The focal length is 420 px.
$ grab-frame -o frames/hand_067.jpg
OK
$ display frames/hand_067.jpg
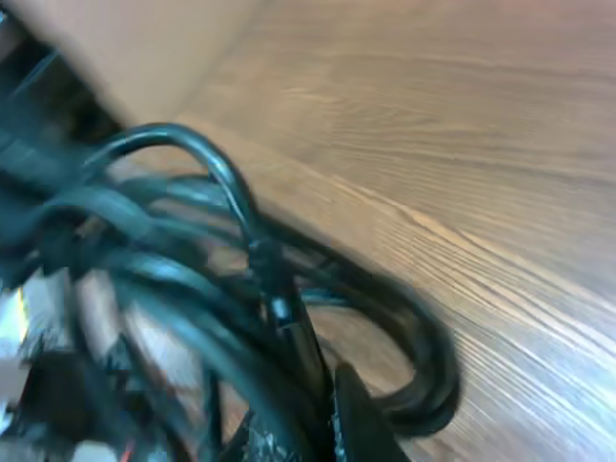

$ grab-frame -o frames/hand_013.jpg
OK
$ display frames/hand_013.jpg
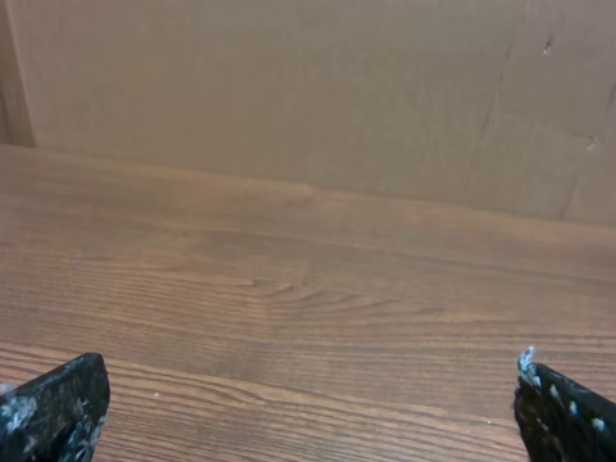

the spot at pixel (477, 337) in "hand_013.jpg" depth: 36 cm
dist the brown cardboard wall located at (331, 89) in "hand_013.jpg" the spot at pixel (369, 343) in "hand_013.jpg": 36 cm
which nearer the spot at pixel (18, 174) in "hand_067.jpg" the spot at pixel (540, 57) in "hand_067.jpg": the spot at pixel (18, 174) in "hand_067.jpg"
